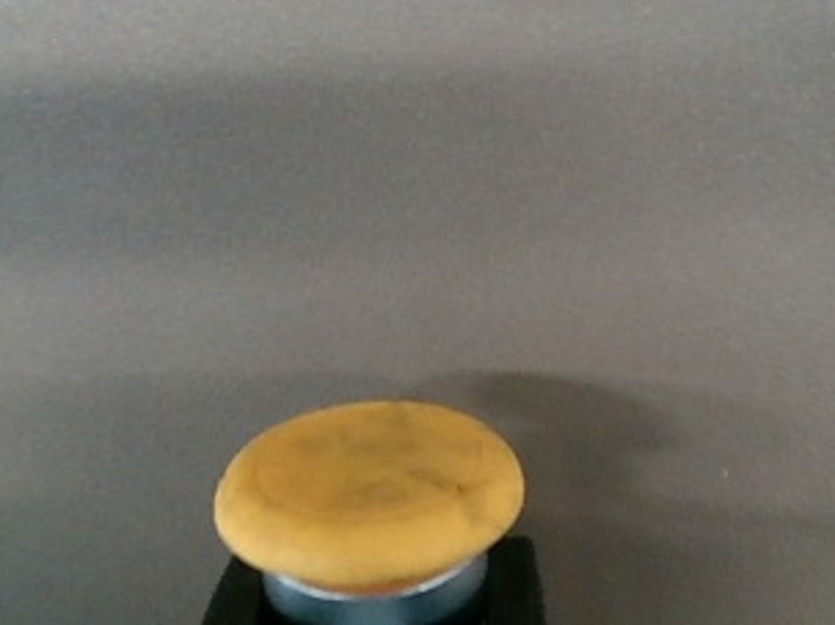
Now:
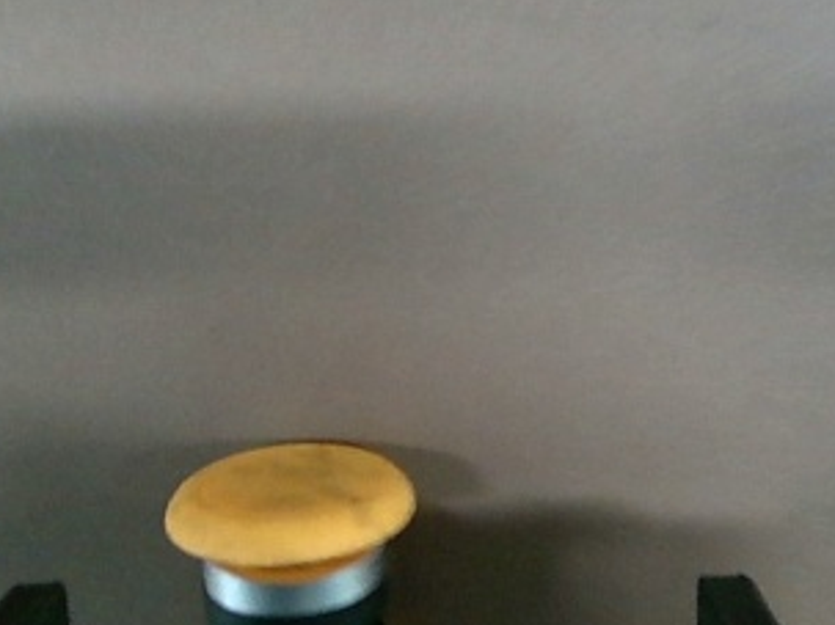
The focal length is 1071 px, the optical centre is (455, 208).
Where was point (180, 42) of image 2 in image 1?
out of view
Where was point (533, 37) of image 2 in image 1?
out of view
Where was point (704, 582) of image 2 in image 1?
on the gripper
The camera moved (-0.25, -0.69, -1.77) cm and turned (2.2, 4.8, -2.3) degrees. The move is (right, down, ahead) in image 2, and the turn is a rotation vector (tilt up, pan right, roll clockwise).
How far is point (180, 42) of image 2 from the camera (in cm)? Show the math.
Match in image 1: out of view, so can't triangulate
Depth by eye ≈ 18.3 cm
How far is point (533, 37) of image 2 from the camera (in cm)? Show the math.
Match in image 1: out of view, so can't triangulate
Depth by eye ≈ 17.5 cm
